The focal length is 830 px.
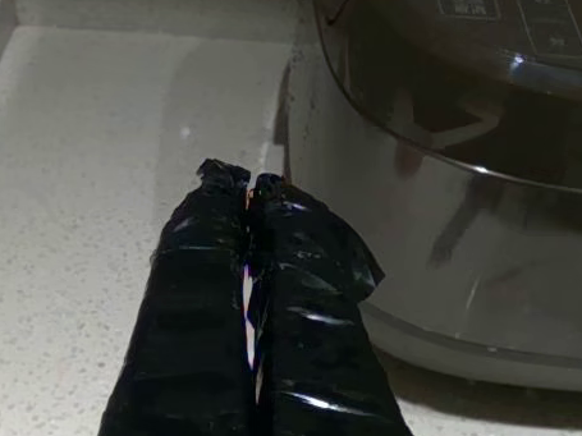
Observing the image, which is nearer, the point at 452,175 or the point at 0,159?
the point at 452,175

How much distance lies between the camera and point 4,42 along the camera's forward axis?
65.5 cm

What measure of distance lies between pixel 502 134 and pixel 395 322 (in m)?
0.103

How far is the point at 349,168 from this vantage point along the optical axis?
0.361 meters

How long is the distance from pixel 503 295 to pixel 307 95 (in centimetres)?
13.6

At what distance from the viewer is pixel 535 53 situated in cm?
31.0

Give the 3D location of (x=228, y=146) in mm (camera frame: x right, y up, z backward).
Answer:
(-45, 48, -578)

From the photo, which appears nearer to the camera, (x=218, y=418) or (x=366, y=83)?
(x=218, y=418)

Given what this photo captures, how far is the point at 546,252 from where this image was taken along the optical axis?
336 mm

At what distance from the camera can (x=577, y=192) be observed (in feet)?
1.049

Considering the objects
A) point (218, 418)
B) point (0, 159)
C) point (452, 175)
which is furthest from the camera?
point (0, 159)

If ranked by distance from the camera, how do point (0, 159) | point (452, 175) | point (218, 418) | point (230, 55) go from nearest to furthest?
point (218, 418)
point (452, 175)
point (0, 159)
point (230, 55)

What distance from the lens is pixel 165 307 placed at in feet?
0.333

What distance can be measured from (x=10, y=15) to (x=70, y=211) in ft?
0.838

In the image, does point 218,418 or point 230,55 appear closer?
point 218,418

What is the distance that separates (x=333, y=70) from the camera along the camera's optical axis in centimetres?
36.6

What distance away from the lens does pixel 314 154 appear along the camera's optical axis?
396mm

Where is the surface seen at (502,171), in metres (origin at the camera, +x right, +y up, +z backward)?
(0.075, 0.016, -0.320)

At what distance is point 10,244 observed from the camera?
471 millimetres

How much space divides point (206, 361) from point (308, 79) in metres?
0.337

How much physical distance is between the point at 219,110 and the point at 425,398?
0.279 meters

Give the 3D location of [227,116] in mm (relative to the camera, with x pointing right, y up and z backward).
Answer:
(-48, 72, -609)

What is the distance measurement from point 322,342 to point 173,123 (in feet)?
1.678
